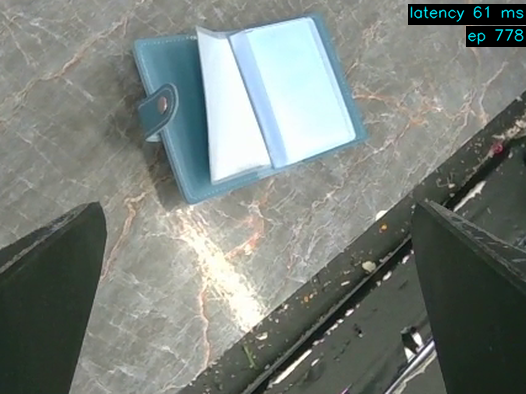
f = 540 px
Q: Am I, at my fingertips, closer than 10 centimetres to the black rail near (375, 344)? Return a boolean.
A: False
